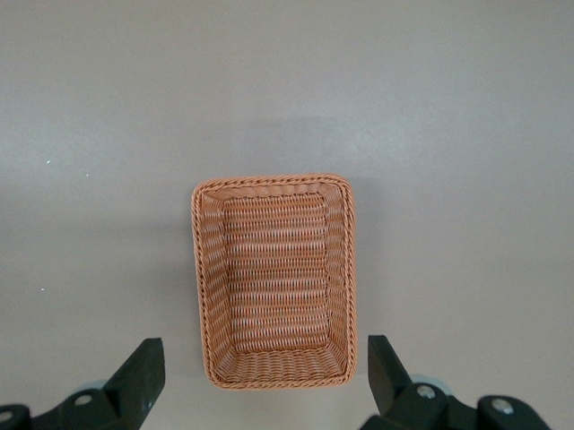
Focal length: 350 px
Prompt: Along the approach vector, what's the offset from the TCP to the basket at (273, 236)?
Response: Around 41.8 cm to go.

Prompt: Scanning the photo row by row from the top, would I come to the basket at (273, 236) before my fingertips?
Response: Yes.

